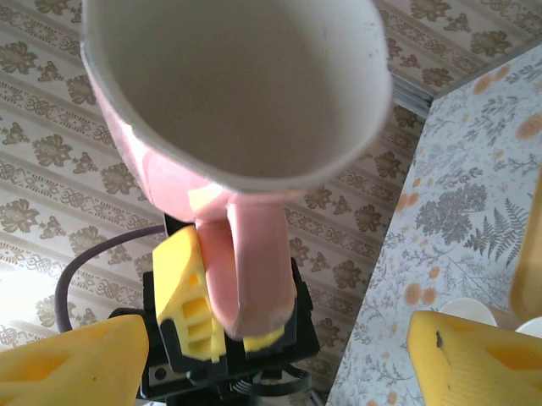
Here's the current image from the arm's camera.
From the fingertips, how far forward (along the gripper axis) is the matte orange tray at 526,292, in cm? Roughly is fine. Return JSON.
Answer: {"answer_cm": 22}
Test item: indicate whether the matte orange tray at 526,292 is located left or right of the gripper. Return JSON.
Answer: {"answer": "right"}
